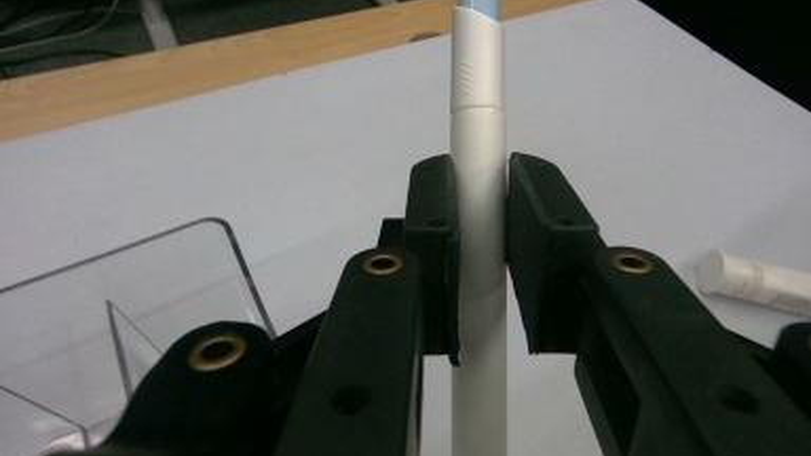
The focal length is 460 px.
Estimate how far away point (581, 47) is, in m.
0.44
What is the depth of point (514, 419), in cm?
22.0
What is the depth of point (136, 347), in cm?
15.3
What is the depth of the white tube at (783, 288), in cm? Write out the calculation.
True size: about 2.1 cm
Edges: (779, 306), (787, 271)
Apparent size = sqrt((787 - 779)^2 + (306 - 271)^2) = 36 px
Depth = focal length * true size / apparent size = 460 * 2.1 / 36 = 26.8 cm
